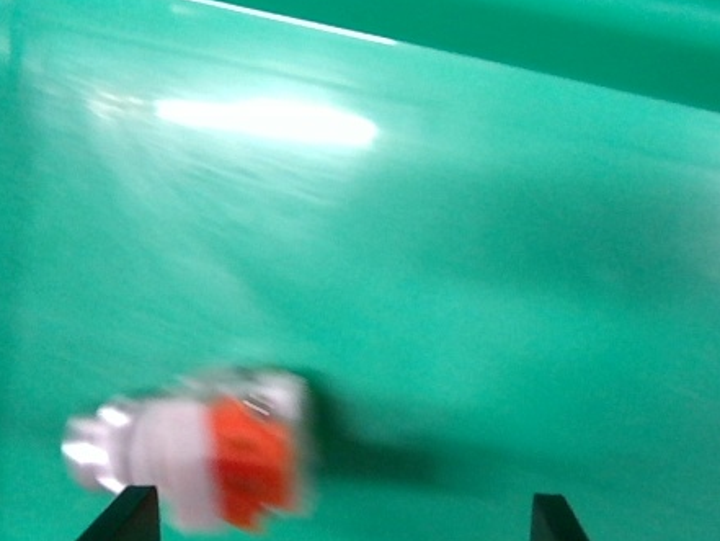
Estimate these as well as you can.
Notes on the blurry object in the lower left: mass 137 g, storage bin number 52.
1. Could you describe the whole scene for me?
A blurry object with a silvery end, a pale middle and a bright orange-red section lies on a smooth green surface. A bright streak of light reflects off the green near the top, and a shadow stretches to the right of the object. Two dark tips, probably the gripper's fingers, poke in at the bottom edge.
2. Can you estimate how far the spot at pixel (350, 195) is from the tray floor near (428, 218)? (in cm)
approximately 2.3 cm
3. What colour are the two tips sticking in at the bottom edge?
They are black.
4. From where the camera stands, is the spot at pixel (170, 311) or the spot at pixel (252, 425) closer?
the spot at pixel (252, 425)
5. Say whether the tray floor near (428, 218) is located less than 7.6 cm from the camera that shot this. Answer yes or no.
no
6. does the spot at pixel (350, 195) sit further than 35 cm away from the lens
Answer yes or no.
no
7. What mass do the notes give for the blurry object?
The notes give its mass as 137 g.
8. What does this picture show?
It shows a blurred, pale and orange-red object lying on a shiny green surface, with two dark gripper tips at the bottom edge.
